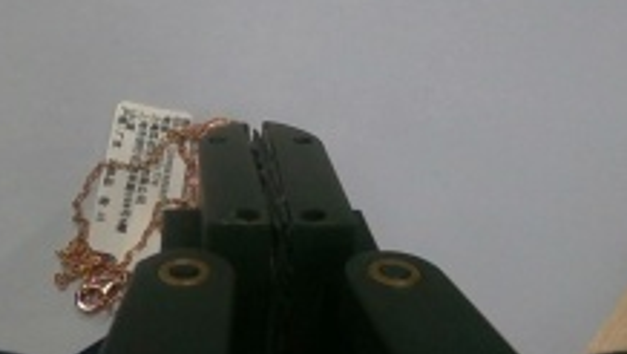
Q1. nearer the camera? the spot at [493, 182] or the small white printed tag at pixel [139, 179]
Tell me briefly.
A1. It's the small white printed tag at pixel [139, 179].

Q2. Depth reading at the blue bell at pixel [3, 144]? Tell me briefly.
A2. I'd need a view that shows the blue bell, and this one doesn't.

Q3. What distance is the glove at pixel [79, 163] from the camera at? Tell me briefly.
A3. I don't see a glove.

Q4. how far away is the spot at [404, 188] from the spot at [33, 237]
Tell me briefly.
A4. 7 cm or so.

